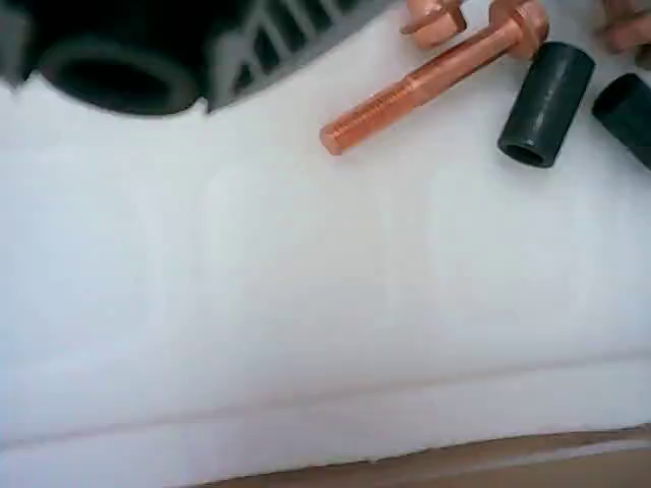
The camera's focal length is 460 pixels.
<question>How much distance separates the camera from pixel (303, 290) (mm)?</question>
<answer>245 mm</answer>
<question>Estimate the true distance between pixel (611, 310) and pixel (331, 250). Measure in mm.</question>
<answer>134 mm</answer>
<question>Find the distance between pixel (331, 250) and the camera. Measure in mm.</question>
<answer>244 mm</answer>
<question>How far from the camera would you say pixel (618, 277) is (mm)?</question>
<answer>212 mm</answer>
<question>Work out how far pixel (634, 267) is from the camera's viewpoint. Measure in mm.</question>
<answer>212 mm</answer>
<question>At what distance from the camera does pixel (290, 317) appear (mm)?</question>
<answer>246 mm</answer>
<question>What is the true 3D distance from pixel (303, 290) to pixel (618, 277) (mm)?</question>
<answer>149 mm</answer>
